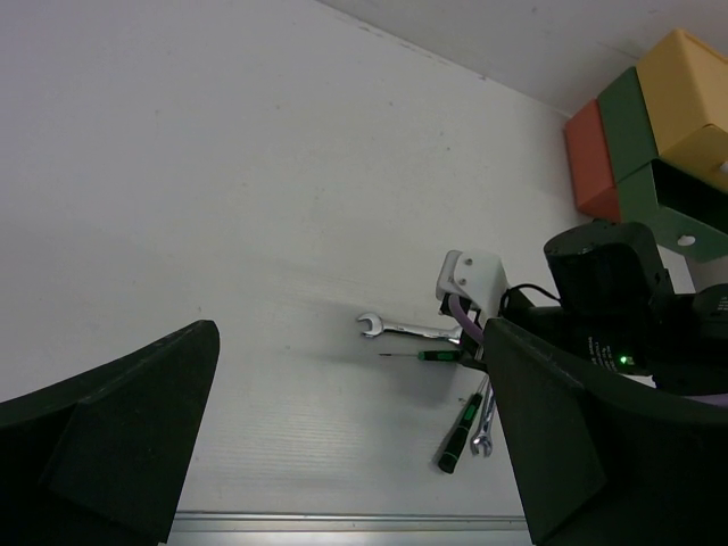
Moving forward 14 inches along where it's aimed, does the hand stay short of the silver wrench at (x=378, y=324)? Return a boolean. False
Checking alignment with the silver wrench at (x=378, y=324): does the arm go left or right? right
